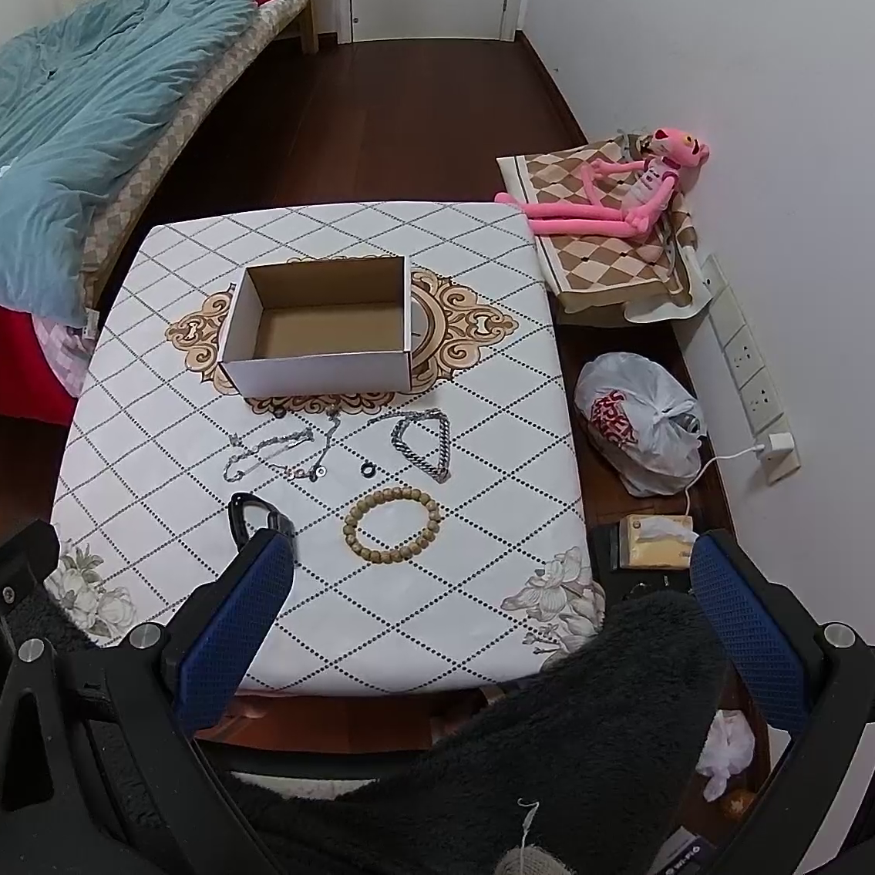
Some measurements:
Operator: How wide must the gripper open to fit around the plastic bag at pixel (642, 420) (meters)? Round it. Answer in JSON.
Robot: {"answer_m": 0.20}
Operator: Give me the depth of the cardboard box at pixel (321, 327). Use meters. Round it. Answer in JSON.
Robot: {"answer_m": 0.49}
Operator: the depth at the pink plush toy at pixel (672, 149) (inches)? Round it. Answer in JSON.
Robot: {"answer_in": 31}
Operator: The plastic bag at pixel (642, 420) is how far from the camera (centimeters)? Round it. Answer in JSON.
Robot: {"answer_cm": 79}
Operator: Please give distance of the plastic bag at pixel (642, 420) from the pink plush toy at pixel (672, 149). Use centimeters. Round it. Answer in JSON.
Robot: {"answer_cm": 54}
